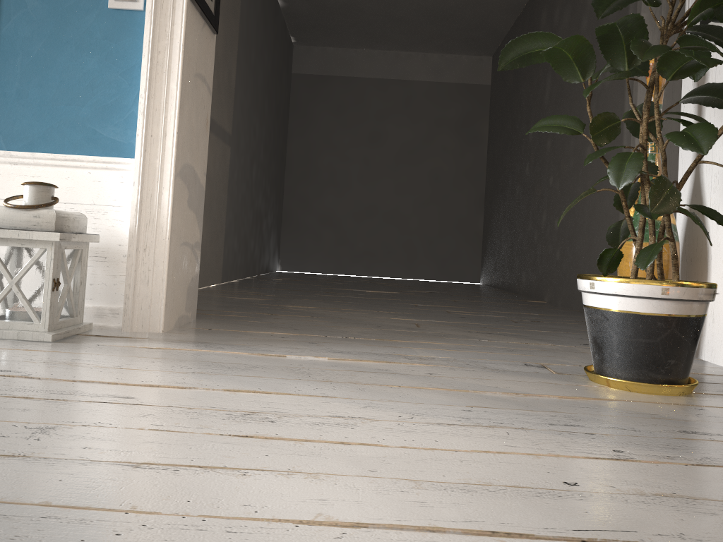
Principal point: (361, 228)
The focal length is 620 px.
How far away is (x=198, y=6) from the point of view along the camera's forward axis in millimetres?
2280

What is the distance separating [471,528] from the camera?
2.43 ft

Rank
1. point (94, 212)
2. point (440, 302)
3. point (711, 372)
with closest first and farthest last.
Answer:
point (711, 372), point (94, 212), point (440, 302)

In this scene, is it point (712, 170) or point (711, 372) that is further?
point (712, 170)

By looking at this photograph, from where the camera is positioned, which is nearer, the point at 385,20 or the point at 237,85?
the point at 237,85

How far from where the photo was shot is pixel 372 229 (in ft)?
26.9

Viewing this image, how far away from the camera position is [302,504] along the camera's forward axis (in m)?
0.78

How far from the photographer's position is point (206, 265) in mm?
4424

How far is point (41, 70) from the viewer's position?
2.21 m

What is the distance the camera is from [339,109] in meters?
8.25

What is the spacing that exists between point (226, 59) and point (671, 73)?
3.61 metres

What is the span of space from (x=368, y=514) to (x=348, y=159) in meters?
7.58

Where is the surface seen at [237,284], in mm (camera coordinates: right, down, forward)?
(-992, 446, 5000)

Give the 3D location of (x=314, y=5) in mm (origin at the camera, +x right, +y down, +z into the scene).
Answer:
(-518, -2460, 6887)

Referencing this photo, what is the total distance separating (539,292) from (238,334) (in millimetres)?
3722

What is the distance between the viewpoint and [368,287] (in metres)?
5.65

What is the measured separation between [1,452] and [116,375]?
0.54 meters

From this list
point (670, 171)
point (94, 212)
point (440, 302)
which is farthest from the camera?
point (440, 302)

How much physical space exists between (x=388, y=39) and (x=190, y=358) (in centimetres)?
674

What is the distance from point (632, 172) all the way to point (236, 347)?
4.08 feet

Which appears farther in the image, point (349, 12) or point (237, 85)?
point (349, 12)

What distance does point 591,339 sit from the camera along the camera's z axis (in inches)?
68.9

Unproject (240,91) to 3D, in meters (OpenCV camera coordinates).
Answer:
(-1.01, -1.14, 5.19)
